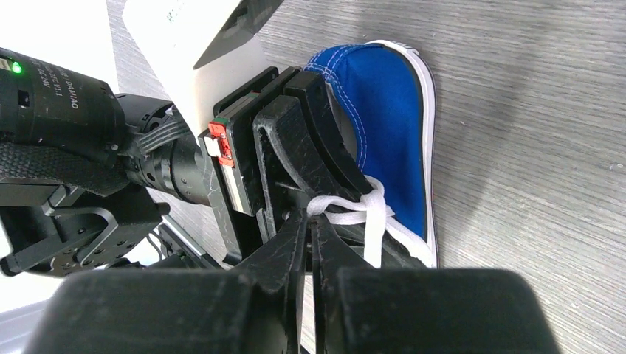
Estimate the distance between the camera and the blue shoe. Approximately 16.8 cm.
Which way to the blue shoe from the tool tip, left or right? Right.
